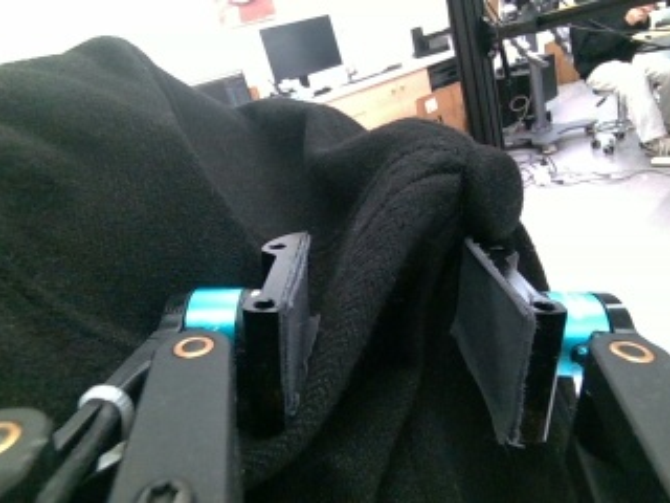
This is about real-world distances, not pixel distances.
> Between the spot at pixel (614,36) and the spot at pixel (283,38), how far is it? Round it.
around 215 centimetres
> I'd like the distance from the camera to the spot at pixel (61,145). Round it.
around 13 centimetres
> Who is nearer to the camera, the spot at pixel (160,298) or the spot at pixel (614,36)?
the spot at pixel (160,298)
> In this picture, how far from the camera is the spot at pixel (555,323)? Round it.
around 8 centimetres
> Which is closest to the camera between the spot at pixel (141,185) and the spot at pixel (283,38)?
the spot at pixel (141,185)
> Give the 3D distance separating the spot at pixel (141,185) and the spot at pixel (160,298). Round it.
around 4 centimetres
> Could you estimate how far the spot at pixel (643,63) is from the camera? Round it.
around 270 centimetres
